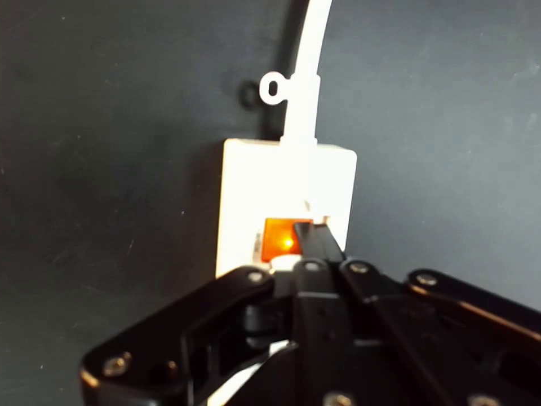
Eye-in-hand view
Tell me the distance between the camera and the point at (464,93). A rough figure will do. approximately 22cm
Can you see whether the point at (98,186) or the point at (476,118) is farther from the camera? the point at (476,118)
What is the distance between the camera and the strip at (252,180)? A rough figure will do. approximately 17cm
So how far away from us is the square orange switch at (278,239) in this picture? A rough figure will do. approximately 17cm
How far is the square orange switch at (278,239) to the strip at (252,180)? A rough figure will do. approximately 3cm
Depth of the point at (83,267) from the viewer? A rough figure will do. approximately 19cm
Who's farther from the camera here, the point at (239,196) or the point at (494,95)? the point at (494,95)
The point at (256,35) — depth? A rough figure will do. approximately 19cm
